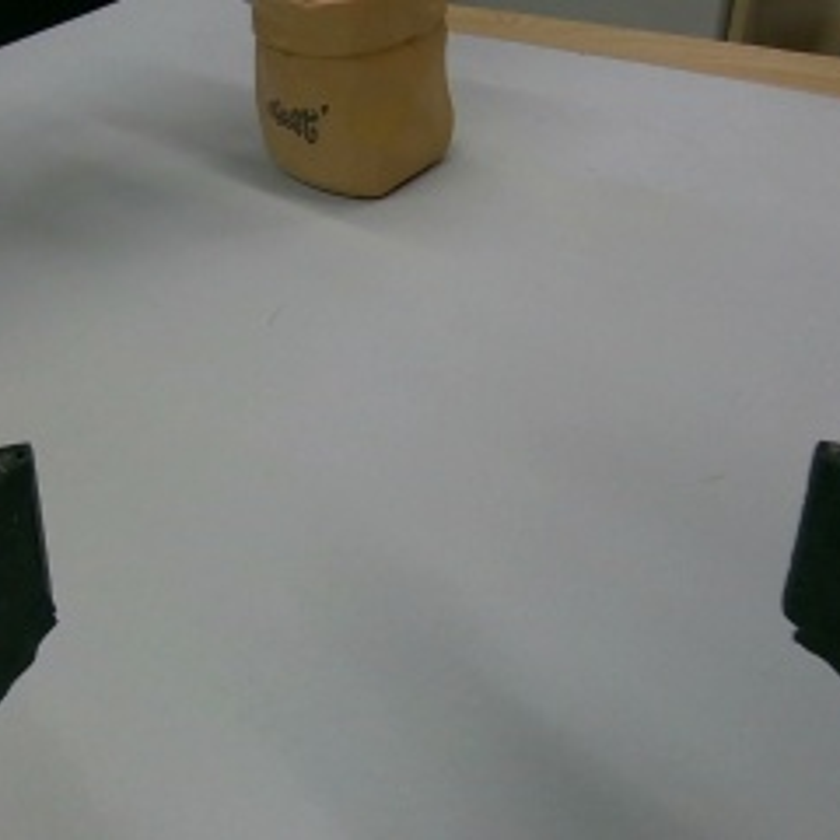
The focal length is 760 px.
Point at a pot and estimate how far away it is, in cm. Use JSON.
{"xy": [351, 96], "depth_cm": 28.3}
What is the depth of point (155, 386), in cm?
24.7
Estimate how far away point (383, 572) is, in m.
0.18
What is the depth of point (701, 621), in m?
0.16
